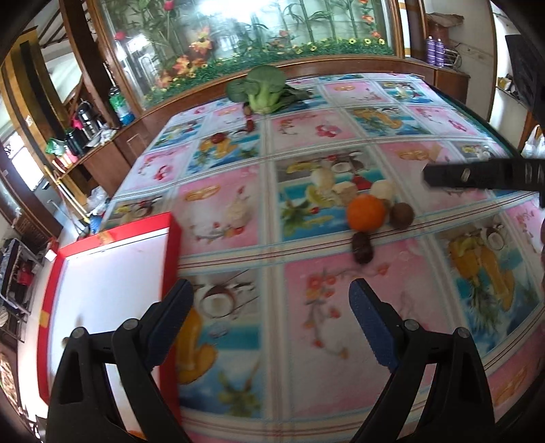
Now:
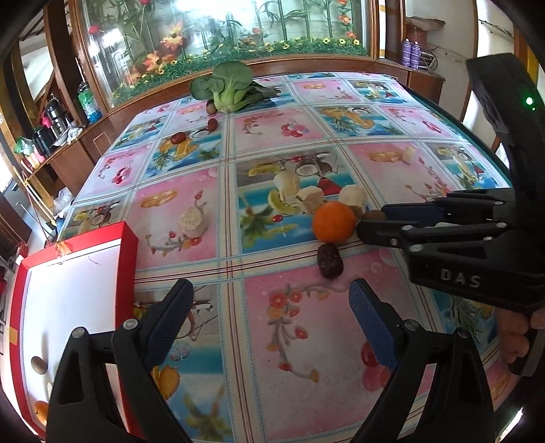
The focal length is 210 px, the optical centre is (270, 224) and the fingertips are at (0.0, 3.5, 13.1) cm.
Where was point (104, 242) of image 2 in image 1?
[148, 232]
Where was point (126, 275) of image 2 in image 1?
[171, 260]
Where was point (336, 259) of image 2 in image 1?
[368, 247]
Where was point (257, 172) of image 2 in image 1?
[295, 169]
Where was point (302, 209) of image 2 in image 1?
[338, 202]
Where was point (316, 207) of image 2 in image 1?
[350, 200]
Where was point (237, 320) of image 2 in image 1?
[276, 300]
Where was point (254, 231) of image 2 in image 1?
[294, 221]
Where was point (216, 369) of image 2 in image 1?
[252, 346]
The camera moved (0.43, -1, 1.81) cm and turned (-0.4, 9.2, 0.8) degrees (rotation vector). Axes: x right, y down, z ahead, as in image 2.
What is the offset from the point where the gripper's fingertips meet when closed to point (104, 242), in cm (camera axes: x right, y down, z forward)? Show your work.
In image 1: (148, 232)
Lens distortion: too large to triangulate
Estimated depth ≈ 18.0 cm
Right of the camera ≈ -18.6 cm
Down from the camera ≈ 2.0 cm
Offset = (right, down, depth) − fingertips = (-18.6, 2.0, 18.0) − (0.0, 3.5, 13.1) = (-18.6, -1.5, 4.9) cm
Is that point where the fingertips would close? no
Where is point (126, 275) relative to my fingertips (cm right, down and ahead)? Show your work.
In image 1: (171, 260)
Lens distortion: too large to triangulate
Estimated depth ≈ 15.1 cm
Right of the camera ≈ -12.8 cm
Down from the camera ≈ 4.5 cm
Offset = (right, down, depth) − fingertips = (-12.8, 4.5, 15.1) − (0.0, 3.5, 13.1) = (-12.8, 1.0, 2.0) cm
Is that point where the fingertips would close? no
